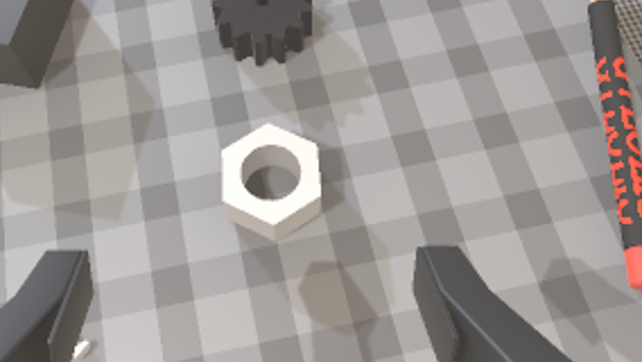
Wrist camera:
Distance of the marker @ column 622, row 145 from the lens?
288 mm
I want to know how far the nut @ column 261, row 157 is from the camera.
281 mm
Quick one: depth of the gear @ column 263, row 12?
299 mm
